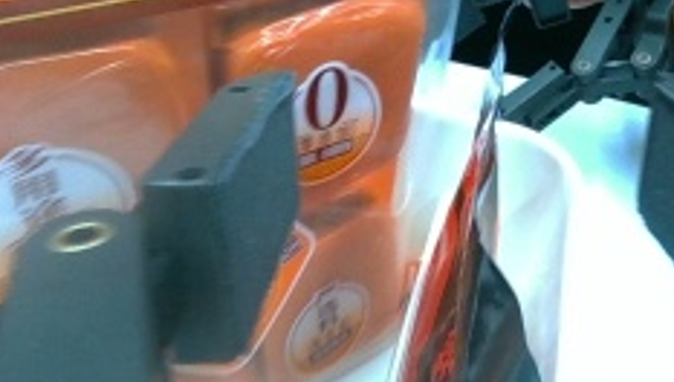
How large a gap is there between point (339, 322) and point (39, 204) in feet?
0.366

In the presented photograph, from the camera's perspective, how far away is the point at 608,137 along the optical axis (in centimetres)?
36.5

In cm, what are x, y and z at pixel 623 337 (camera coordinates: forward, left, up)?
(26.6, -12.6, -6.5)

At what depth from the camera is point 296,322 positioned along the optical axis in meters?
0.205

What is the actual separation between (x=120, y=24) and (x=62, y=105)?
0.019 meters

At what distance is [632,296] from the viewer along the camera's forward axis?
282 millimetres

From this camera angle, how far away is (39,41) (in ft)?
0.397

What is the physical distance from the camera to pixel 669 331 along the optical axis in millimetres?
270

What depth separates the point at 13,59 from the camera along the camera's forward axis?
120 mm

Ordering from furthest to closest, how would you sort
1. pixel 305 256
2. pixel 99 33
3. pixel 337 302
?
pixel 337 302
pixel 305 256
pixel 99 33

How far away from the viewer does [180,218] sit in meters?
0.079

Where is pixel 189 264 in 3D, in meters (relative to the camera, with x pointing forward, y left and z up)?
(0.081, 0.018, -0.009)

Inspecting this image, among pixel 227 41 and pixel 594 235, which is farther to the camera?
pixel 594 235

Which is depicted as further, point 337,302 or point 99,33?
point 337,302

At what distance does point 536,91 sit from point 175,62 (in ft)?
0.489

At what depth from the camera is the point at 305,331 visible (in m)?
0.209

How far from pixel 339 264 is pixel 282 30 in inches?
3.37

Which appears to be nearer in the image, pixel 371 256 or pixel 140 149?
pixel 140 149

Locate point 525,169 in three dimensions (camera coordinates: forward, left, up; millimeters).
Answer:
(215, -67, 8)

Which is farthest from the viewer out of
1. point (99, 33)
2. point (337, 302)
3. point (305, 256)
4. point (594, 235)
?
point (594, 235)

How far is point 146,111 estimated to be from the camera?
0.457 feet

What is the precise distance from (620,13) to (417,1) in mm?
118
